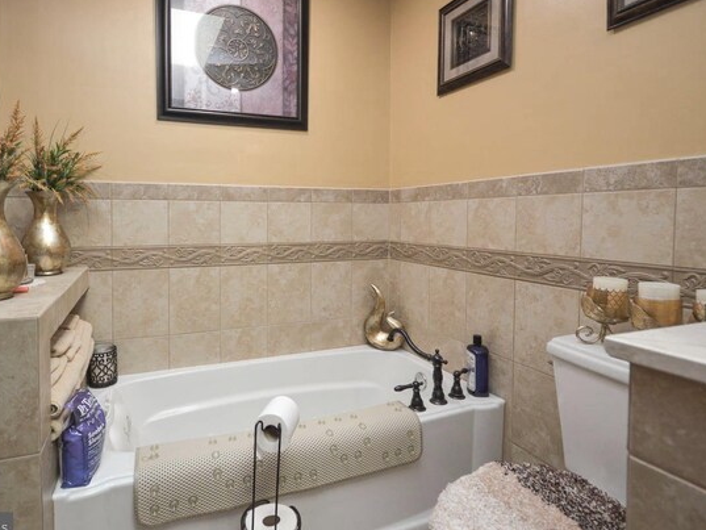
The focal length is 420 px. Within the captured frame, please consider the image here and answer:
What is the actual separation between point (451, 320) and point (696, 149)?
112 cm

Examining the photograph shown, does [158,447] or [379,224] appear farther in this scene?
[379,224]

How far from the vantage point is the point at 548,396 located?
1516mm

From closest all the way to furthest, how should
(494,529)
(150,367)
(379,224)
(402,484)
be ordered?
(494,529) < (402,484) < (150,367) < (379,224)

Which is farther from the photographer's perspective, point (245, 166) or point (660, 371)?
point (245, 166)

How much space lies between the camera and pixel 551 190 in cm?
150

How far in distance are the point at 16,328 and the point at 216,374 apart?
1.14m

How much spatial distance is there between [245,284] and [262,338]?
0.30 m

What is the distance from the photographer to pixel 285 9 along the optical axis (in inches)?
84.2

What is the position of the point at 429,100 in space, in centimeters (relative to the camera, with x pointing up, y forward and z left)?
(82, 212, -38)

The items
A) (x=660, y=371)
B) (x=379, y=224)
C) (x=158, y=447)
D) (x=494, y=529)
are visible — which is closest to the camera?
(x=660, y=371)

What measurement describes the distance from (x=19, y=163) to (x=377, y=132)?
1686mm

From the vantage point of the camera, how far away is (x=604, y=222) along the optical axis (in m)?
1.33

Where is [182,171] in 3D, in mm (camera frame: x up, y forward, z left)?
(444, 1988, 814)

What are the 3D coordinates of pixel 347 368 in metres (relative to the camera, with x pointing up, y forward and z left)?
(-0.56, 2.30, 0.03)

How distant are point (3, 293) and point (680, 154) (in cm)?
185

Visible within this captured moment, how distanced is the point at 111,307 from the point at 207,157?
0.82 m

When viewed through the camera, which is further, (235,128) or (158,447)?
(235,128)

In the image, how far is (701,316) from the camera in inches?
39.2

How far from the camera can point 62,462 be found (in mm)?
1171

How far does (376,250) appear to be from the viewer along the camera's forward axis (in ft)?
7.98

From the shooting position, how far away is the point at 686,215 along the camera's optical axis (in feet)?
3.74

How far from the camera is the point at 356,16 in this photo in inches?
91.0
